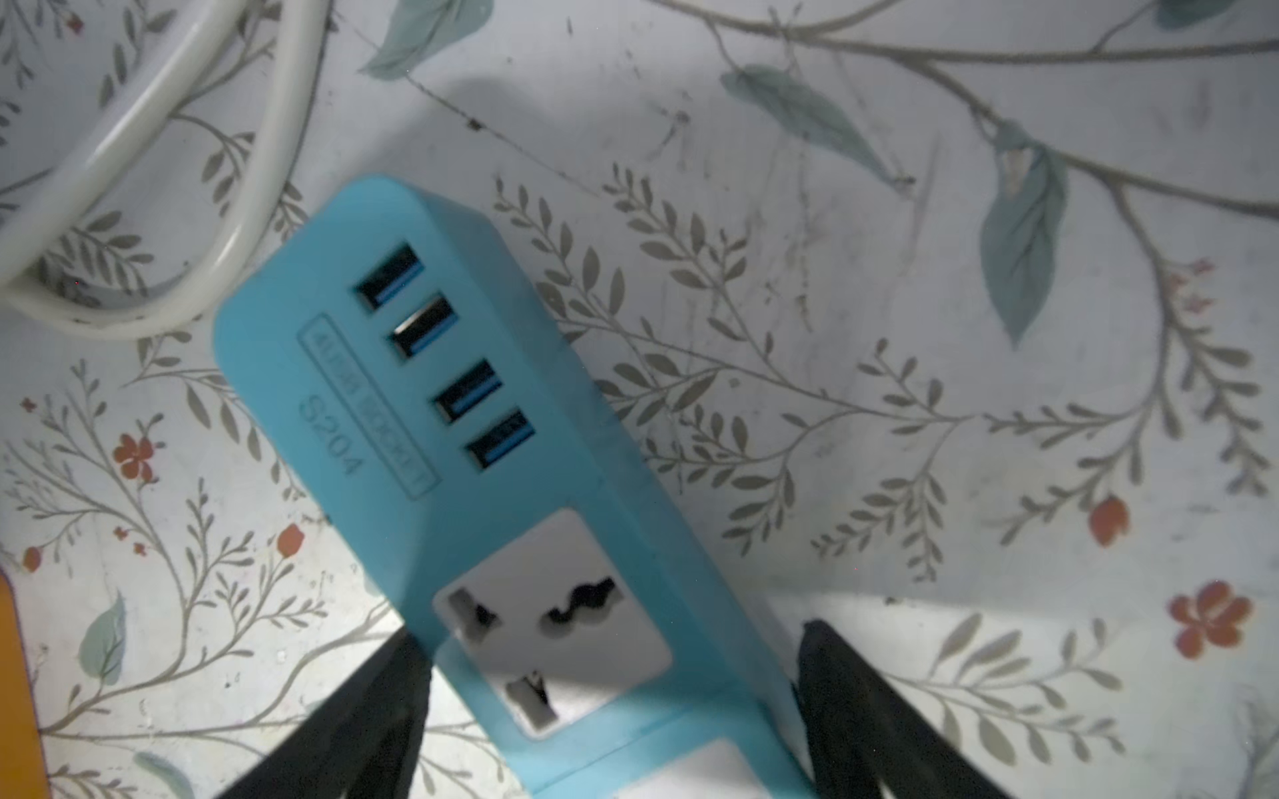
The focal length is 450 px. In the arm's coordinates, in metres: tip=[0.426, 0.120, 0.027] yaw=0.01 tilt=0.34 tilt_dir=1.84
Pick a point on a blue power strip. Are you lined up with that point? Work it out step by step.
Blue power strip: at (484, 415)
Spot straight below the gripper: (621, 648)
Gap right in the picture ≈ -0.023 m
Gap up in the picture ≈ 0.049 m
Picture right, in the arm's axes = (cos(yaw), sin(yaw)) = (cos(0.01), sin(0.01)) = (1.000, 0.010)
Picture up, in the arm's axes = (-sin(yaw), cos(yaw)) = (-0.010, 1.000)
Move = gap right * picture right + gap up * picture up = -0.023 * (1.000, 0.010) + 0.049 * (-0.010, 1.000) = (-0.023, 0.049) m
New position = tip + move = (0.426, 0.120) + (-0.023, 0.049) = (0.403, 0.169) m
Distance to move = sqrt((-0.023)^2 + 0.049^2) = 0.054 m
Lined up (within 0.02 m)? 0.054 >= 0.02, so no
